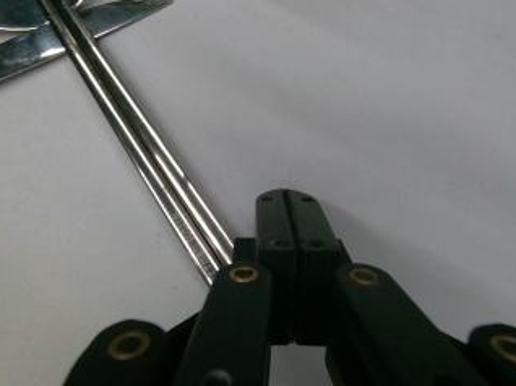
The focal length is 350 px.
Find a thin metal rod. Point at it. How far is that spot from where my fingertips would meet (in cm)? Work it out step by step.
Where the fingertips would meet: at (275, 212), depth ≈ 11.2 cm
Thin metal rod: at (203, 237), depth ≈ 11.1 cm
Forward = object depth - fingertip depth = 11.1 - 11.2 = -0.1 cm
Right of the fingertips ≈ -2.3 cm
Down from the fingertips ≈ 0.8 cm
Total distance = sqrt(forward^2 + right^2 + down^2) = sqrt((-0.1)^2 + (-2.3)^2 + 0.8^2) = 2.4 cm
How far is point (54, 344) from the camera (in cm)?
10.0
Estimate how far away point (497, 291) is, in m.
0.108
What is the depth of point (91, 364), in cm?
5.0
